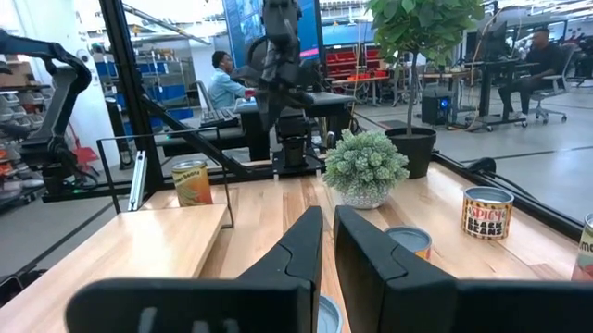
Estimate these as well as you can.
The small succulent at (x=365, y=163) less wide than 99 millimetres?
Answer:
No
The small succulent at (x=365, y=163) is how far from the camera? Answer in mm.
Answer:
Approx. 491 millimetres
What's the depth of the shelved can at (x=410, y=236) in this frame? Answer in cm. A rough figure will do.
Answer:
Approx. 41 centimetres
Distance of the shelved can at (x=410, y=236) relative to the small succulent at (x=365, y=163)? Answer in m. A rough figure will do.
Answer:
Approx. 0.14 metres
